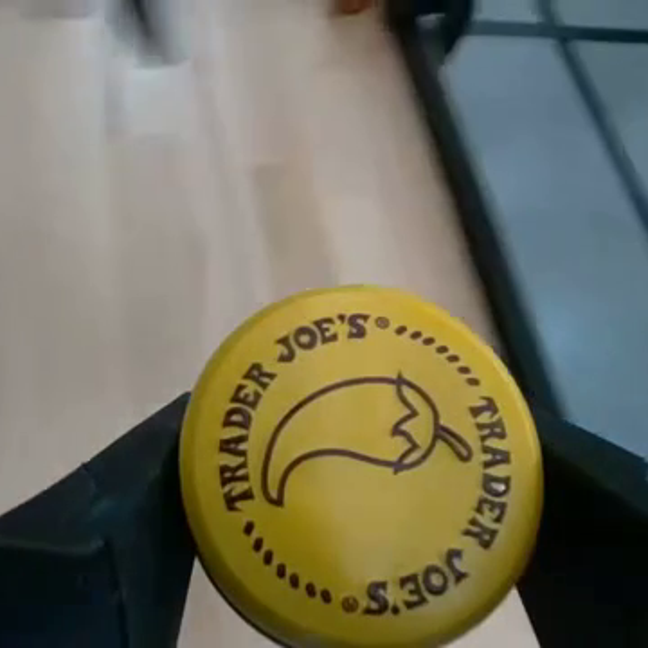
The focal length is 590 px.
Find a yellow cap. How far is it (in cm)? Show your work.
Location: (362, 452)
Edges: (180, 466), (539, 466)
Apparent span = 539 − 180 = 359 px
Actual span ≈ 4.6 cm
Depth = focal length × actual span / apparent span = 590 × 4.6 / 359 = 7.6 cm
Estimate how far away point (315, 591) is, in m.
0.068
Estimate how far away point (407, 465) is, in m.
0.073
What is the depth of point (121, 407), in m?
0.323
